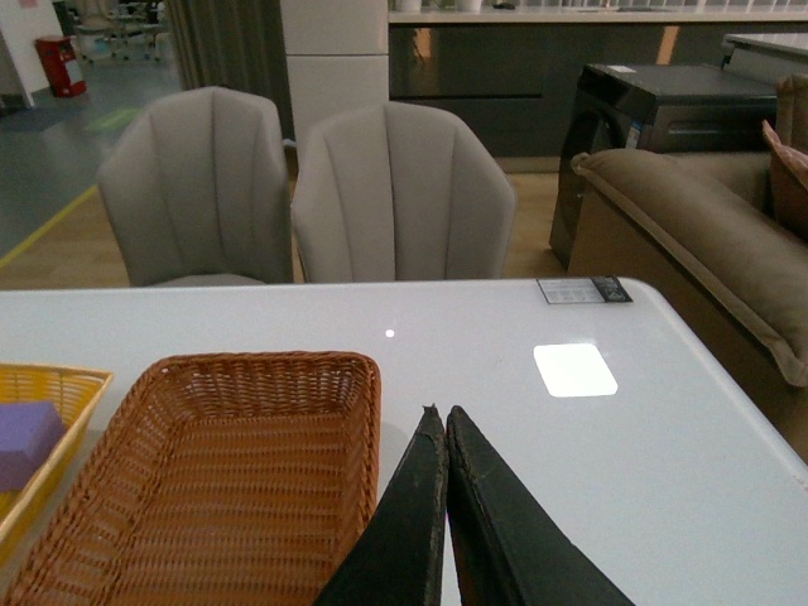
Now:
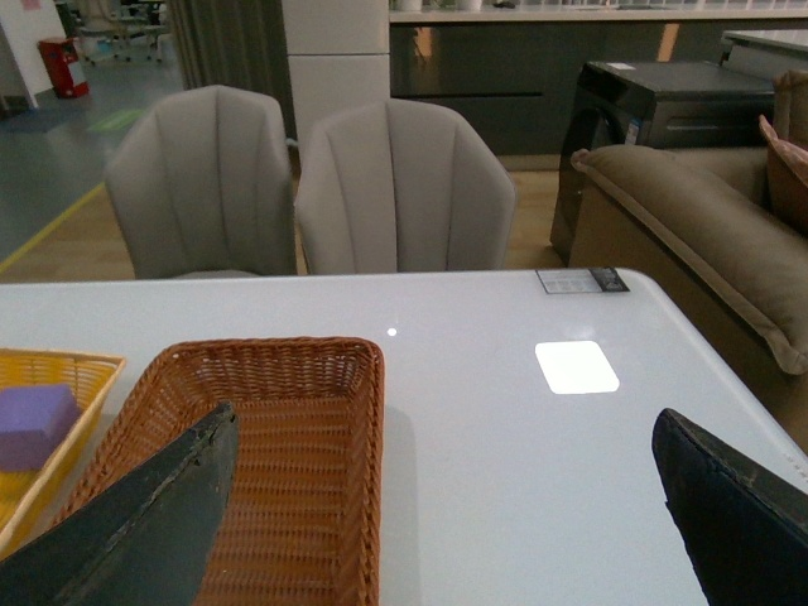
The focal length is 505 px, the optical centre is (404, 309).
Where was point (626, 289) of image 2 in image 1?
[629, 300]
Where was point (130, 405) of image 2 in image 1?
[116, 424]
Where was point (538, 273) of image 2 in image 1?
[539, 282]
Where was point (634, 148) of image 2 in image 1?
[635, 152]
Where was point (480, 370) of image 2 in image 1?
[479, 384]
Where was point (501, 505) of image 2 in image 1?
hidden
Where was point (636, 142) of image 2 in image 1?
[637, 145]
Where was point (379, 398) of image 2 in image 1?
[375, 417]
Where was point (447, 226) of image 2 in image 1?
[446, 232]
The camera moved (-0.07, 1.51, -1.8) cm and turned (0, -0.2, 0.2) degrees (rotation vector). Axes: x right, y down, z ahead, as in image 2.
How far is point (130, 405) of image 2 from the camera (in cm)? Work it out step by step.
Match in image 1: (116, 424)
Lens distortion: small
With the camera's turn undone = (116, 424) rotated by (0, 0.2, -0.2) degrees = (119, 425)
Shift in y = 425 - 405 = 20 px
Pixels from centre = 425 - 309 = 116 px
Depth = (focal length * move down - pixels from centre * move ahead) / shift = (505 * 1.51 - 116 * (-1.8)) / 20 = (762.55 - (-208.8)) / 20 = 971.35 / 20 = 48.6 cm
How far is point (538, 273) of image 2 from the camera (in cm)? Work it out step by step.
Match in image 1: (539, 282)
Lens distortion: small
With the camera's turn undone = (539, 282) rotated by (0, 0.2, -0.2) degrees = (541, 282)
Shift in y = 282 - 273 = 9 px, too small to triangulate
Estimated depth ≈ 85.0 cm
